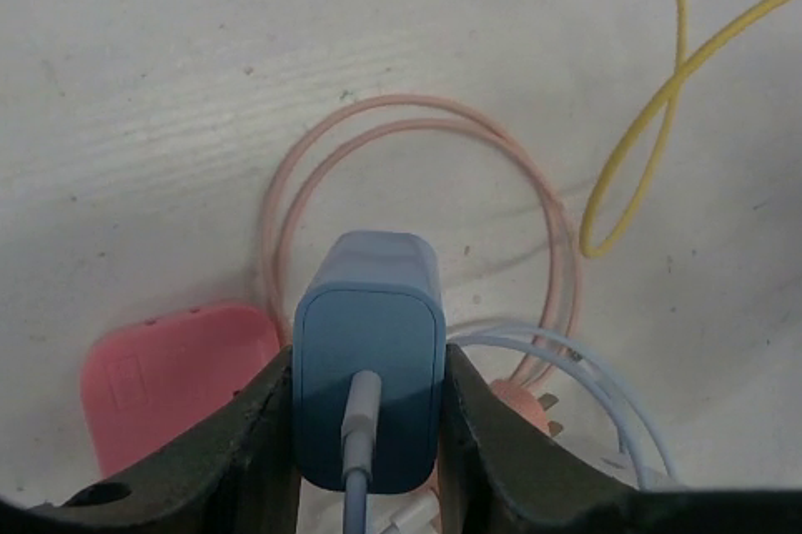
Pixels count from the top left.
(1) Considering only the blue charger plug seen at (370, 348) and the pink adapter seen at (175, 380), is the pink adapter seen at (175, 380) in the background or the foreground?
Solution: the background
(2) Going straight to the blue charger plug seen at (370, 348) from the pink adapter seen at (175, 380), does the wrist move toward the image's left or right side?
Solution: right
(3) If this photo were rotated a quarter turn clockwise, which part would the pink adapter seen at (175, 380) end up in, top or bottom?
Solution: top
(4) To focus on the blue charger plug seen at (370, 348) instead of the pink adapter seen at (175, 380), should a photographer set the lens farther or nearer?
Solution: nearer
